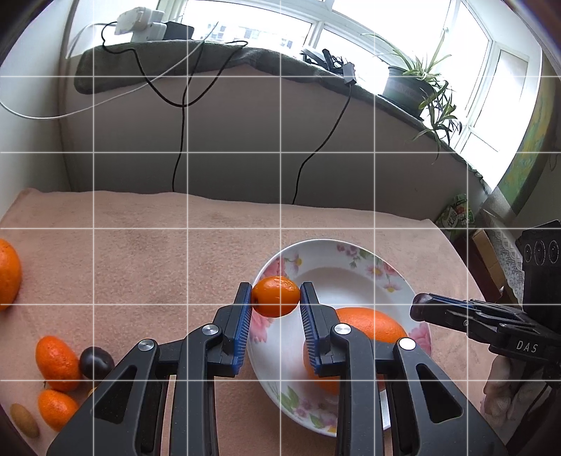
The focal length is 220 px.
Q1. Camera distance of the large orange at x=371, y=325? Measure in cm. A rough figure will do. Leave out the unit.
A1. 11

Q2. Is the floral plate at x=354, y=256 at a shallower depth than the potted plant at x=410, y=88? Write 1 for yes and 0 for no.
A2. 1

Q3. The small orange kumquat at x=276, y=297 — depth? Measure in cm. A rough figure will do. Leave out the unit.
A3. 11

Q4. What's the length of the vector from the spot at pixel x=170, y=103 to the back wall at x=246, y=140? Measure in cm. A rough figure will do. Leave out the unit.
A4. 15

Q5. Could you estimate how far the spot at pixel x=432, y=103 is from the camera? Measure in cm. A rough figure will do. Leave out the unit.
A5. 30

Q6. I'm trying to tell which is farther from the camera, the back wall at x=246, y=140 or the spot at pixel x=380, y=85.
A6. spot at pixel x=380, y=85

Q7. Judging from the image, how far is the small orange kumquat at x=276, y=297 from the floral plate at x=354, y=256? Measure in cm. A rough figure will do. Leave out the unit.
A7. 13

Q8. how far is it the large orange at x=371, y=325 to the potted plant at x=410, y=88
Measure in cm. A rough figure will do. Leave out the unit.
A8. 54

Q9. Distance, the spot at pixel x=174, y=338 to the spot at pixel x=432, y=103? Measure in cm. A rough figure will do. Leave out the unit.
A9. 55

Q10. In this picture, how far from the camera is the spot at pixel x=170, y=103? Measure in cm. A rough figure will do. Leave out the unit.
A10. 22

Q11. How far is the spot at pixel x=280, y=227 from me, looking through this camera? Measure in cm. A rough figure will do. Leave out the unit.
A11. 25

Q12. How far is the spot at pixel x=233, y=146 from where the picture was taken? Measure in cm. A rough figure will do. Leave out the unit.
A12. 34

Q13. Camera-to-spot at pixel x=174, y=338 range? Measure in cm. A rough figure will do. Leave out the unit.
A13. 13

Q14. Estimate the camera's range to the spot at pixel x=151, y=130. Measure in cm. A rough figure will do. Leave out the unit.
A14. 28

